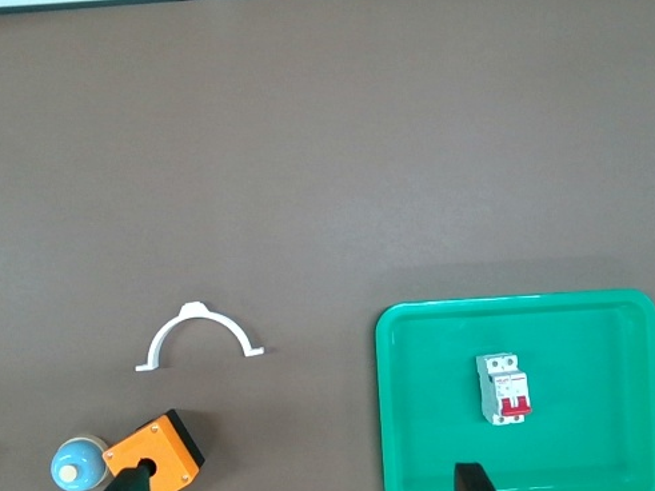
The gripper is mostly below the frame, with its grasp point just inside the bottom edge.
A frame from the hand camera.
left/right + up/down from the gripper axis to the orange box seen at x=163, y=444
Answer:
17.4cm left / 15.8cm down
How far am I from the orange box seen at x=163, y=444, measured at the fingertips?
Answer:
44.8cm
